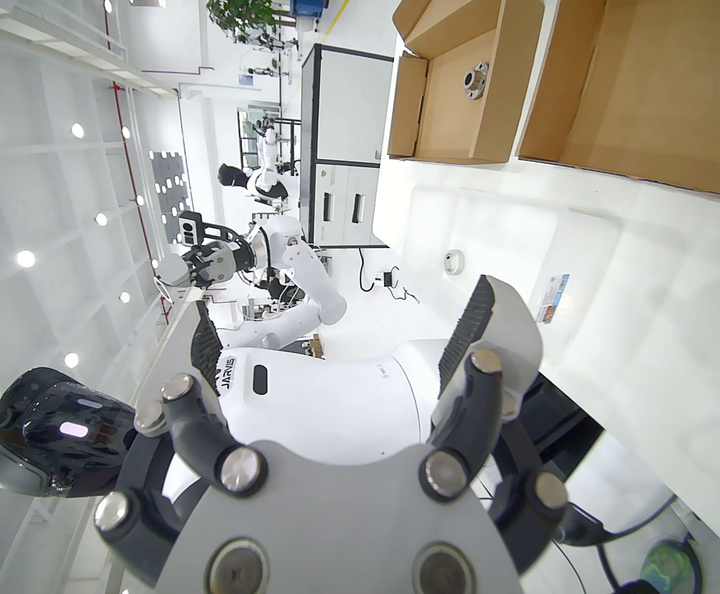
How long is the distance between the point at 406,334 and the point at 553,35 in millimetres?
1993

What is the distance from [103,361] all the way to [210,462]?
18.300 ft

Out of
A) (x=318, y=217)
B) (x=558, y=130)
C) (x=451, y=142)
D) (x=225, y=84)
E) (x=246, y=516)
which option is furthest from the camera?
(x=225, y=84)

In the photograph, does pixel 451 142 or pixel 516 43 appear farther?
pixel 451 142

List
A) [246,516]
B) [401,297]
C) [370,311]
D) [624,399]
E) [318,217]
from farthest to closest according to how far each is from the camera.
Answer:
[370,311]
[401,297]
[318,217]
[624,399]
[246,516]

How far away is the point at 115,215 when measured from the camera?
4.430 metres

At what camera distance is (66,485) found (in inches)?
14.83

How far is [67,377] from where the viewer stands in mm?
465

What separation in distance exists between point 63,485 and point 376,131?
1.262 metres

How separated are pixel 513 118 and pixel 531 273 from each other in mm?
225

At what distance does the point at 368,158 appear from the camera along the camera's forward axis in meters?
1.090

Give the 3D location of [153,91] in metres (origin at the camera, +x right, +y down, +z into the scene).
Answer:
(-3.457, -3.581, 4.704)

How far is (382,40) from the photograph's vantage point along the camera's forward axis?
2.018 metres

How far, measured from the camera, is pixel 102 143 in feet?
13.391

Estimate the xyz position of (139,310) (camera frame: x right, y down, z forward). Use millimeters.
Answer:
(-3913, 425, 5125)

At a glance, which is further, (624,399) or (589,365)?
(589,365)

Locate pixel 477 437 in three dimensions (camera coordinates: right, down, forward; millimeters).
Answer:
(31, 35, 62)

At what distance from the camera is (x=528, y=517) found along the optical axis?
0.058 meters

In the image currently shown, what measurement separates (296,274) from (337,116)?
716 mm

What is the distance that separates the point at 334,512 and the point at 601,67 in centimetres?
45.5

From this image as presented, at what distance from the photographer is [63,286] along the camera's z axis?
3429 millimetres

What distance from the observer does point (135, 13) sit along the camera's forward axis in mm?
3968

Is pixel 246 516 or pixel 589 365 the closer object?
pixel 246 516
